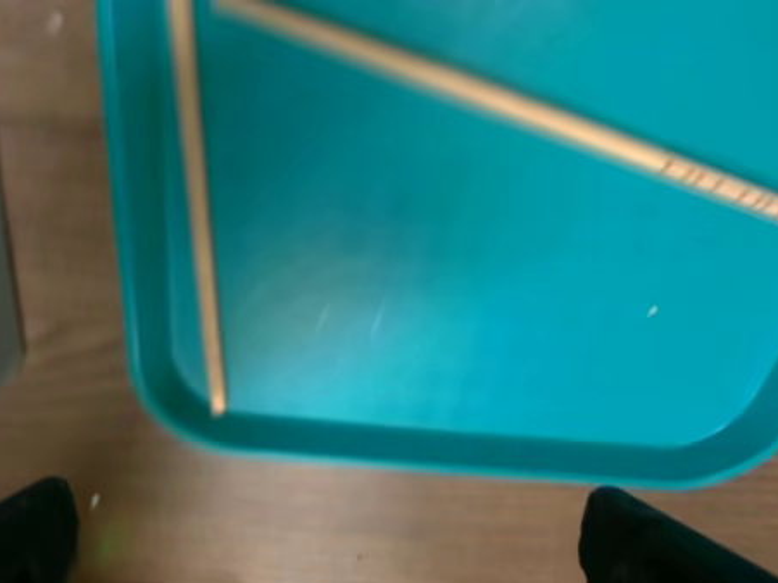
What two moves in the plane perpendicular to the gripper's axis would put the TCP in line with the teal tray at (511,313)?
78 mm right, 34 mm down
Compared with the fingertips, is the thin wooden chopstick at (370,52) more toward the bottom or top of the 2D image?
top
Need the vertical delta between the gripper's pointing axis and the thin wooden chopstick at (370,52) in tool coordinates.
68 mm up
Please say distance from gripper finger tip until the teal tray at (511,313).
169 mm
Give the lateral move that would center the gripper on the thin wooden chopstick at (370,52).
14 mm right
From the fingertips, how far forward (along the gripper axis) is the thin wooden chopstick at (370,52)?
143 mm
